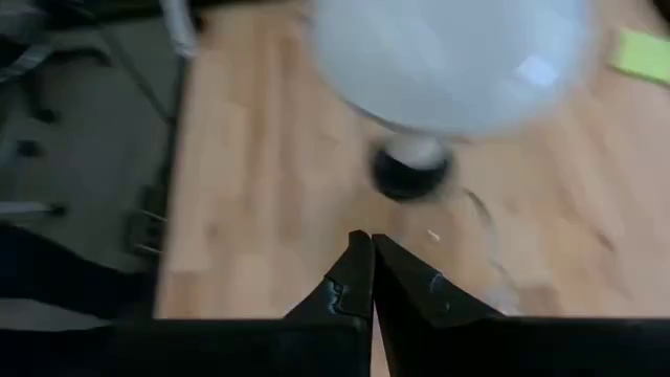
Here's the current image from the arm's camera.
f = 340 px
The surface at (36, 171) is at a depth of 138.5 cm.
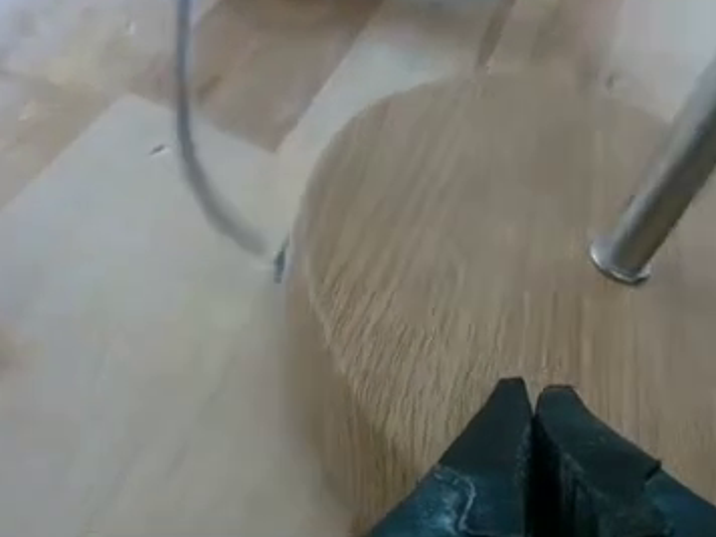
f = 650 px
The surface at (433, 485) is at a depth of 6.8 cm.
